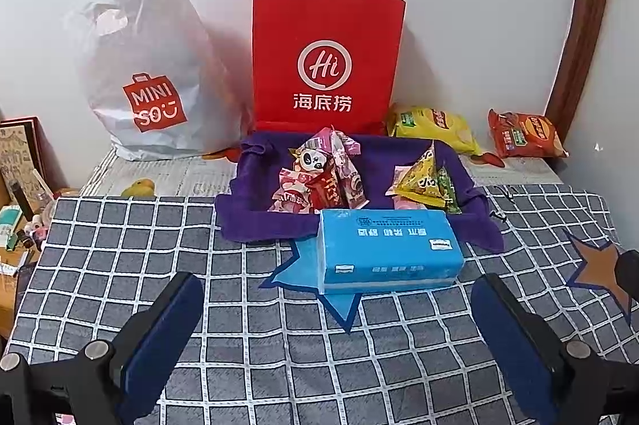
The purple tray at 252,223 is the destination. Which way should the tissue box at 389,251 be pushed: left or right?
left
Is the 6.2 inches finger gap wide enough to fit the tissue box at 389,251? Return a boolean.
true
